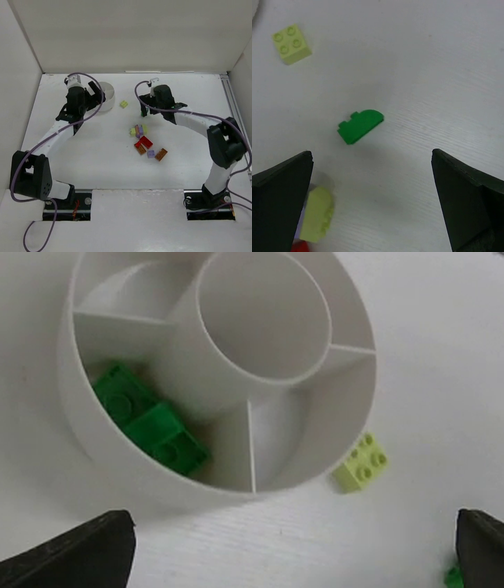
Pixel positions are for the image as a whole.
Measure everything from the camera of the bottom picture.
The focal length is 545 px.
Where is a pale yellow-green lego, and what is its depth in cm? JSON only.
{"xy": [361, 460], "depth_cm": 36.1}
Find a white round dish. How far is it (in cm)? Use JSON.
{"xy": [192, 349], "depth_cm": 22.3}
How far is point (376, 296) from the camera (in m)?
0.419
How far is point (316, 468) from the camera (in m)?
0.267
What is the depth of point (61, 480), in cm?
28.4
